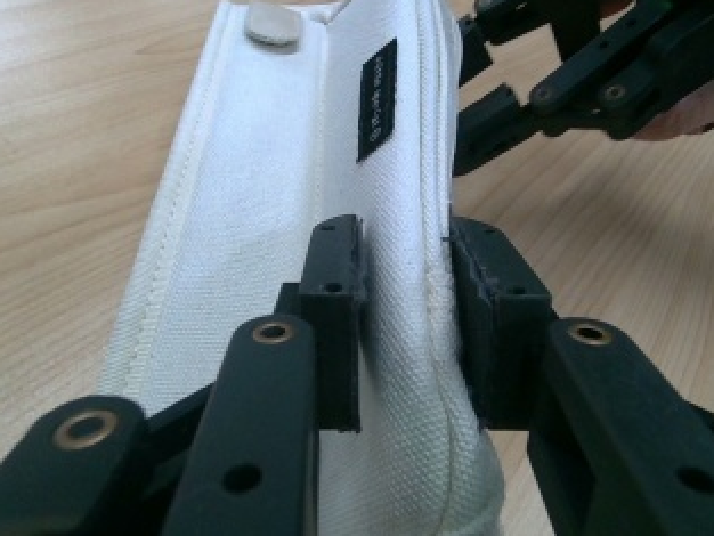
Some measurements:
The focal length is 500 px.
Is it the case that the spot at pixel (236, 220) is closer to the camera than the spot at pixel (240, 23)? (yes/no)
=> Yes.
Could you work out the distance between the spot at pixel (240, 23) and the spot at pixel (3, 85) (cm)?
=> 10.2 centimeters.
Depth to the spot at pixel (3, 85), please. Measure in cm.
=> 19.7 centimeters.
